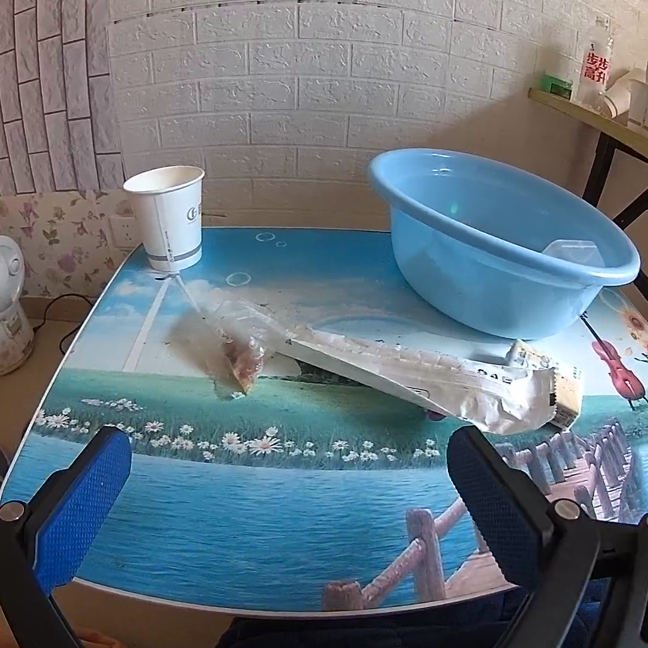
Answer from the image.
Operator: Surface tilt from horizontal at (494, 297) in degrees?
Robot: 75
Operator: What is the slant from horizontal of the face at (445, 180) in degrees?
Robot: 67
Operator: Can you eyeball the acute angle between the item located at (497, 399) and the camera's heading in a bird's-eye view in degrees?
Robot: 71
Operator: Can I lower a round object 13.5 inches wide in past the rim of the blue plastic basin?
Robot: nope
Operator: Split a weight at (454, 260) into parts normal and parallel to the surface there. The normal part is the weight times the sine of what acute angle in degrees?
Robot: 16
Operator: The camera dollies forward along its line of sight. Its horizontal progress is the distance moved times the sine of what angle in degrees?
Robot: 50
